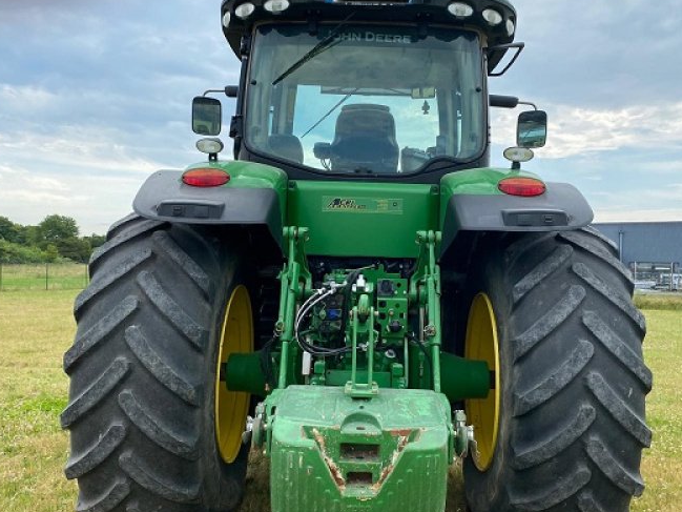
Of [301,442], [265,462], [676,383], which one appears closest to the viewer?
[301,442]

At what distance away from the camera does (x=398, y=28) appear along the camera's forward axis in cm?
381

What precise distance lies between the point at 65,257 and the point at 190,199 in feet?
234

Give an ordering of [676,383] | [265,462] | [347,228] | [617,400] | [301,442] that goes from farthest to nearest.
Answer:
[676,383]
[265,462]
[347,228]
[617,400]
[301,442]

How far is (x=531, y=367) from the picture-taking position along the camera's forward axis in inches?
110

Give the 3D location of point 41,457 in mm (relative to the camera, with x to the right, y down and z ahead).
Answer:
(-2053, 1384, 4812)

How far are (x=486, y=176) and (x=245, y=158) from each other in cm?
138

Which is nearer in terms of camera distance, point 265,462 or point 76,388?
point 76,388

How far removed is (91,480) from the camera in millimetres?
2832

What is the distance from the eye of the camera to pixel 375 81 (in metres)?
3.86

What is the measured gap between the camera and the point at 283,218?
3435mm

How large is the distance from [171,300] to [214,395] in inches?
18.5

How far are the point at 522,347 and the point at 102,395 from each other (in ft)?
5.54

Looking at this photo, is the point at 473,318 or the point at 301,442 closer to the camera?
the point at 301,442

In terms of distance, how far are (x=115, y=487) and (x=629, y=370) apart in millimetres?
2112

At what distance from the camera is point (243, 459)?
3.59 meters

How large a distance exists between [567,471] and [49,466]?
3442 millimetres

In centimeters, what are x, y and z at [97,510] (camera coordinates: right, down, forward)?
(-99, 103, 284)

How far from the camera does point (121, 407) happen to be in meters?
2.75

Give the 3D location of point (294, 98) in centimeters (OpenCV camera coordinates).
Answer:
(-26, -89, 394)

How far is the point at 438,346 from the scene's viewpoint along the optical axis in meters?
3.00

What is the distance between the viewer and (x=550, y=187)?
318cm

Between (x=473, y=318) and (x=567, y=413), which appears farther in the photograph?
(x=473, y=318)
